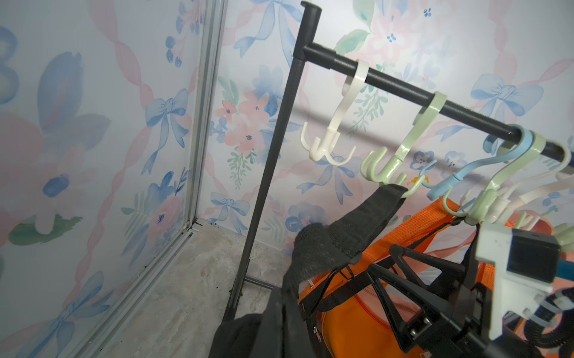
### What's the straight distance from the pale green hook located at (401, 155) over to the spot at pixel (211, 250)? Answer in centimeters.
59

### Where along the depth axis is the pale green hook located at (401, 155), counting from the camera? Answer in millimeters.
260

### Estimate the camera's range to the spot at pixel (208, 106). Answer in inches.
22

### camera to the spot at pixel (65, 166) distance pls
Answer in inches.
11

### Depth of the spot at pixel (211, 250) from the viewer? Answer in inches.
25

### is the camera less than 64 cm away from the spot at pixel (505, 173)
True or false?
True

